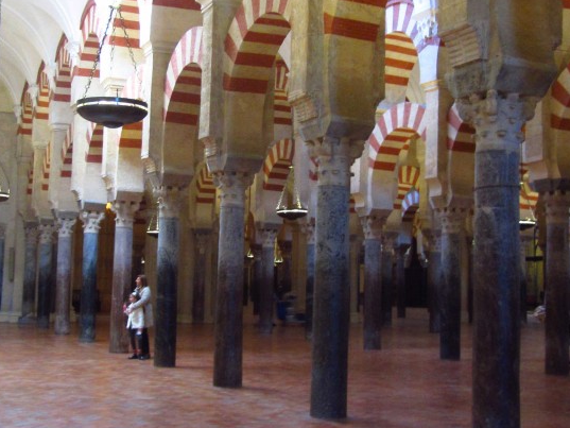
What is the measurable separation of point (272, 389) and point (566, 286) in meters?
3.33

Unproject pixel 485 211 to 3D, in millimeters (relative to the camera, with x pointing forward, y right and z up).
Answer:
(4561, 1052, 12)

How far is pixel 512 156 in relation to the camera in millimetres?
4617

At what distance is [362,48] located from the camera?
624cm

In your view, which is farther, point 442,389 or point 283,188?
point 283,188

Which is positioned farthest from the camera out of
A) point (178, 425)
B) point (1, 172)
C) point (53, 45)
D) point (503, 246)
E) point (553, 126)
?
point (1, 172)

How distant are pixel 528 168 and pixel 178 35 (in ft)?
14.3

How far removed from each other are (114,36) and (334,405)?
297 inches

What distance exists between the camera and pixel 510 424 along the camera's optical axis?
174 inches

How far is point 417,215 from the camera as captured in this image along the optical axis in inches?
915

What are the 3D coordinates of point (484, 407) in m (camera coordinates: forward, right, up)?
(4.46, 1.02, -0.99)

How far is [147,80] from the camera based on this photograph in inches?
404

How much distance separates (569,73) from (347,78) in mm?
4016

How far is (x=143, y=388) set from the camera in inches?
291

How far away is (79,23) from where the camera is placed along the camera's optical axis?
13544 mm

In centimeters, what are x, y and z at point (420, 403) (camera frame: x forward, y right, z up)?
(666, 104, -145)

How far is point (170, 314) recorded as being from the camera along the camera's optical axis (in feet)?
29.6

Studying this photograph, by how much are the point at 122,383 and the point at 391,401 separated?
2.48 m

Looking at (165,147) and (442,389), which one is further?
(165,147)

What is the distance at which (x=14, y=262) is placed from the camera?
19621 millimetres

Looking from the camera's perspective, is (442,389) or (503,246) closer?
(503,246)

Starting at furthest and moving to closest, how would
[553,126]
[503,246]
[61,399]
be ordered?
[553,126]
[61,399]
[503,246]

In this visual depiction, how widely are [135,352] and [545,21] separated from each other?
682 cm
